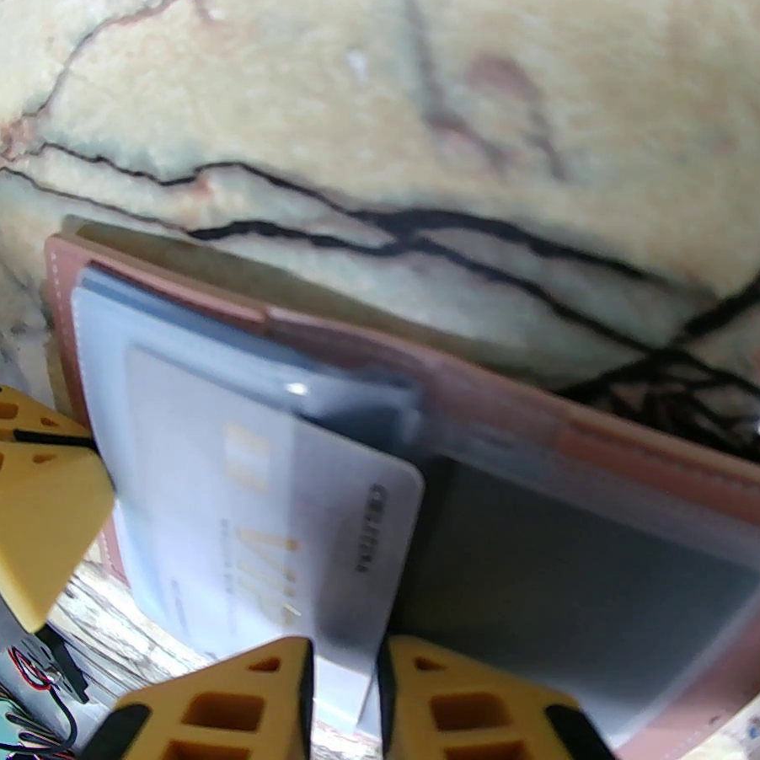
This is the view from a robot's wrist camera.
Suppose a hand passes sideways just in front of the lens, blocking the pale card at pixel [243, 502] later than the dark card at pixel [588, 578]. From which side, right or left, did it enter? right
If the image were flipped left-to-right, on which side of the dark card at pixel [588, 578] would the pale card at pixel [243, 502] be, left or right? right
